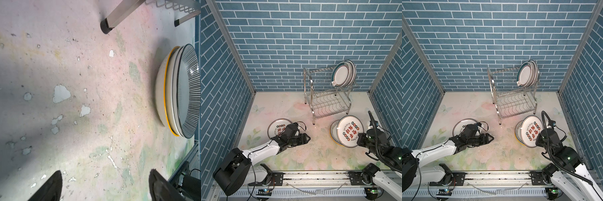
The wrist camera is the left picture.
Current distance from fingertips to the black-striped plate at (188, 90)? Give it in cm.
35.4cm
How big is the sideways gap from the hand to the yellow-rimmed plate at (161, 87), and which way? Give it in cm.
11.1cm right
What forward advance puts the fingertips level with the yellow-rimmed plate at (161, 87)? Give it in cm.
15.3cm
